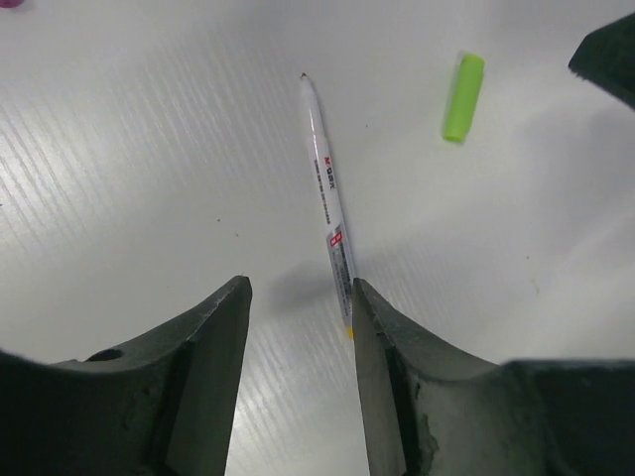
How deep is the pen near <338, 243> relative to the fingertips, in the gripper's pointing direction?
That'd be 38 millimeters.
